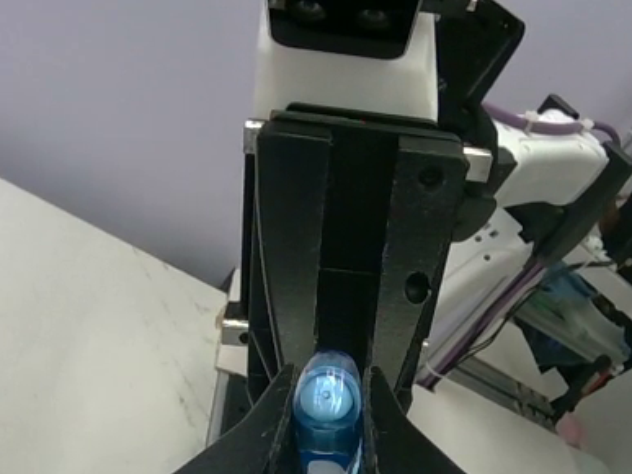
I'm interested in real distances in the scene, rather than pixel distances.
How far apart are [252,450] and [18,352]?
0.51m

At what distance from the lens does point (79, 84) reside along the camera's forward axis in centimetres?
71.6

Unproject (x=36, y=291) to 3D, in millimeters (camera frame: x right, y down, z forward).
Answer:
(-260, 52, 610)

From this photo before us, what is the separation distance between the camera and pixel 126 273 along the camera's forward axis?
27.82 inches

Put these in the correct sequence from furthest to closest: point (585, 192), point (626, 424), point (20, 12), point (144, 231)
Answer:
point (626, 424) > point (144, 231) > point (20, 12) > point (585, 192)

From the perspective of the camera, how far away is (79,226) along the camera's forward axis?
2.385 ft

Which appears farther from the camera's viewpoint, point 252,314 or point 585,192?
point 585,192

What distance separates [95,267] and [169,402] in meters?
0.18

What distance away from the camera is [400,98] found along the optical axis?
20.3 centimetres

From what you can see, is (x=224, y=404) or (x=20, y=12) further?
(x=20, y=12)

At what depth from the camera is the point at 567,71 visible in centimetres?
70.3

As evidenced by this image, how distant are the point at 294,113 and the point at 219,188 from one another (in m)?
0.58

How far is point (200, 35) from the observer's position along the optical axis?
695 millimetres

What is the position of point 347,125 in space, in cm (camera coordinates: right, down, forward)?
(1.0, -3.4, 19.8)

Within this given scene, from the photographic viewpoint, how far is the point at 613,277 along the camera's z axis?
0.80 meters

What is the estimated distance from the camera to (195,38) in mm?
697

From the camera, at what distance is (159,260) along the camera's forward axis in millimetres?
765

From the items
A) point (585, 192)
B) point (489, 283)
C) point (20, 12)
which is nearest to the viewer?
point (585, 192)

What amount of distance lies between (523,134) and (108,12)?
0.45 metres

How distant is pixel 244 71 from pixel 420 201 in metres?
0.56

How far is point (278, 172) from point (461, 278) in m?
0.37

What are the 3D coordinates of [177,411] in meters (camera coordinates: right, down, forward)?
(-0.128, 0.161, 0.587)

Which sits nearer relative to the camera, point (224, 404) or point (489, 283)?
point (489, 283)
